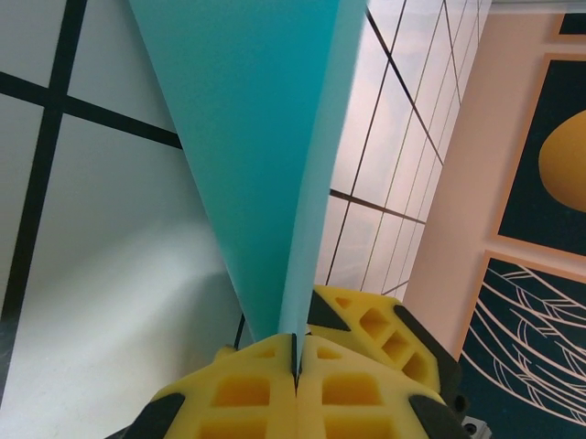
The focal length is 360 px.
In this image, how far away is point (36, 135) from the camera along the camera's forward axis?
0.252 ft

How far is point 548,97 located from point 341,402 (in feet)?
2.371

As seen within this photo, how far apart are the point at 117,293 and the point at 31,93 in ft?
0.188

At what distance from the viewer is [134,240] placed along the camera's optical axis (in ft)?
0.347

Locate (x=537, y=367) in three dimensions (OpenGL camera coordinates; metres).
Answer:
(0.406, -0.241, -0.593)

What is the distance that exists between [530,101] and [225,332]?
680mm

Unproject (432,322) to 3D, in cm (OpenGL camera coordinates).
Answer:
(25.9, -18.5, -66.1)

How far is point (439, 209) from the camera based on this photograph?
2.171 feet

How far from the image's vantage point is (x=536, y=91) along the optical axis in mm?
612

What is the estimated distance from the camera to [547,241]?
1.951 feet

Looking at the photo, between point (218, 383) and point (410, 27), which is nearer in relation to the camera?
point (218, 383)

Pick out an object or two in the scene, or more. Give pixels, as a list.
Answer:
- paper plane (261, 137)

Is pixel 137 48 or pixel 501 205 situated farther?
pixel 501 205

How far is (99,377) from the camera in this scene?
10.8 centimetres

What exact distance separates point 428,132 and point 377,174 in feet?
0.563

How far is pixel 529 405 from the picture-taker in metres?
0.595

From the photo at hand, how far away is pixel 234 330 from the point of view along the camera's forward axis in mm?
168

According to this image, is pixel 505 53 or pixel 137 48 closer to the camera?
pixel 137 48
